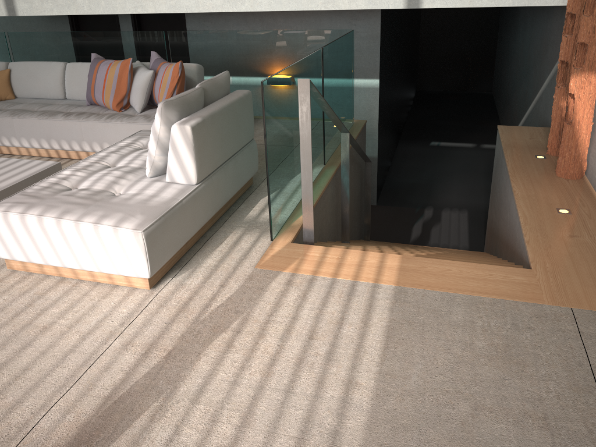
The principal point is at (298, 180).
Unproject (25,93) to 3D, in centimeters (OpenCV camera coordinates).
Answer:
(-288, -92, 545)

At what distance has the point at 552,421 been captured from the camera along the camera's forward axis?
183cm

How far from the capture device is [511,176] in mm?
3996

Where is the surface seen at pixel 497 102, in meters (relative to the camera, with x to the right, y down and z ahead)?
(4.53, -1.76, 11.66)

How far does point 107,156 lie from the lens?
3.50 m

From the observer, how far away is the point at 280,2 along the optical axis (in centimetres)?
485

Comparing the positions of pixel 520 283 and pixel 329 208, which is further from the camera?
pixel 329 208

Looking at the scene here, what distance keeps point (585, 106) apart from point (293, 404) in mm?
3040

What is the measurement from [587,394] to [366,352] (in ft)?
2.76

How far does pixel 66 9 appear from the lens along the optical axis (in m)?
5.51

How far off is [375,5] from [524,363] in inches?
135

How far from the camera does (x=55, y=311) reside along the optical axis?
8.38ft

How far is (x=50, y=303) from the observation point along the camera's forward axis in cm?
262

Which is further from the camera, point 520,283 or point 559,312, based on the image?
point 520,283

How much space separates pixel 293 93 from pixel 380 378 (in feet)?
6.23

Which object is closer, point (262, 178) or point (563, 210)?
point (563, 210)

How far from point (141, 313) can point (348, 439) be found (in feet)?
3.98

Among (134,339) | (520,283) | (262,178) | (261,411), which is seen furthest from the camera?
(262,178)

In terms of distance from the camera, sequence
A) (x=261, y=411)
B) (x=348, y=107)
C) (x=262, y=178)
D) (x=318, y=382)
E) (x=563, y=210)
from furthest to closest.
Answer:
(x=348, y=107), (x=262, y=178), (x=563, y=210), (x=318, y=382), (x=261, y=411)

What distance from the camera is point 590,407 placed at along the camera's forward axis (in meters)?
1.88

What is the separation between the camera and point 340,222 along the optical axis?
4.64 metres

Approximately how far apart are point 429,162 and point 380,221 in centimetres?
246

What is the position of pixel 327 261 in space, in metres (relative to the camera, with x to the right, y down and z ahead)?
(0.17, 0.46, 2.90)
